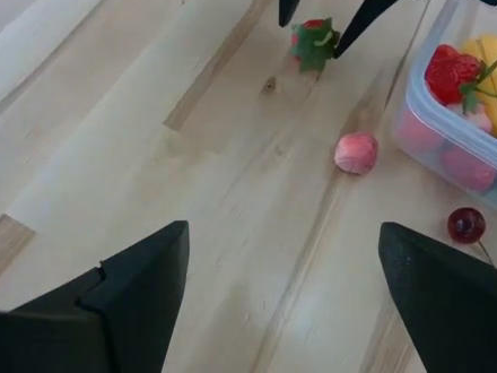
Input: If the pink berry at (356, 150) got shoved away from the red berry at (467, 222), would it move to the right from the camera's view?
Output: no
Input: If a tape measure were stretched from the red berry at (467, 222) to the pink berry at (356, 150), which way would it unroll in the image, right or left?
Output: left
